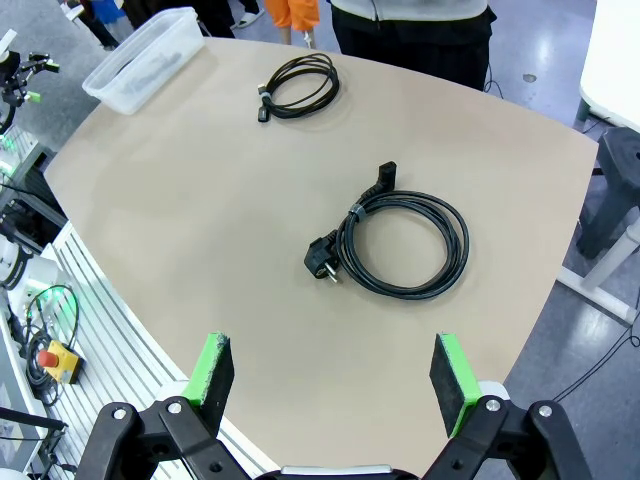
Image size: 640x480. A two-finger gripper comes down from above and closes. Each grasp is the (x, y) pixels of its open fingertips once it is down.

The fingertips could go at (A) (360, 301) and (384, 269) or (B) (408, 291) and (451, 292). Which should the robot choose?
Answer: A

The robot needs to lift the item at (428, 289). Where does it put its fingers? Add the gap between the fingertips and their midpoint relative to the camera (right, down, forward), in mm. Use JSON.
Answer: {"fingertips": [[302, 270], [368, 256]], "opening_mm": 83, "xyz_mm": [16, 20, 441]}

